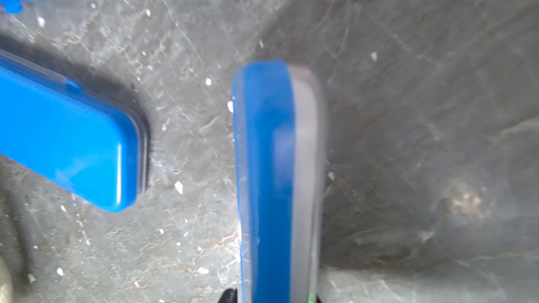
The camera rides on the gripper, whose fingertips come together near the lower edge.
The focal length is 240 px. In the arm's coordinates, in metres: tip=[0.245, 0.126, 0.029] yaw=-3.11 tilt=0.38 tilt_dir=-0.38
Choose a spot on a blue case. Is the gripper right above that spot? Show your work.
Blue case: at (29, 112)
Going straight down, the gripper lands at: (291, 265)
Error right in the image ≈ -0.127 m
Error up in the image ≈ 0.062 m
Image right, in the arm's axes = (cos(yaw), sin(yaw)) = (cos(-3.11), sin(-3.11)) = (-1.000, -0.032)
Image up, in the arm's axes = (-sin(yaw), cos(yaw)) = (0.032, -1.000)
Move = error right × image right + error up × image up = -0.127 × (-1.000, -0.032) + 0.062 × (0.032, -1.000) = (0.129, -0.058) m
New position = tip + move = (0.245, 0.126) + (0.129, -0.058) = (0.374, 0.068) m
Distance to move = √(0.129² + (-0.058)²) = 0.141 m
Lined up (within 0.02 m)? 0.141 ≥ 0.02, so no
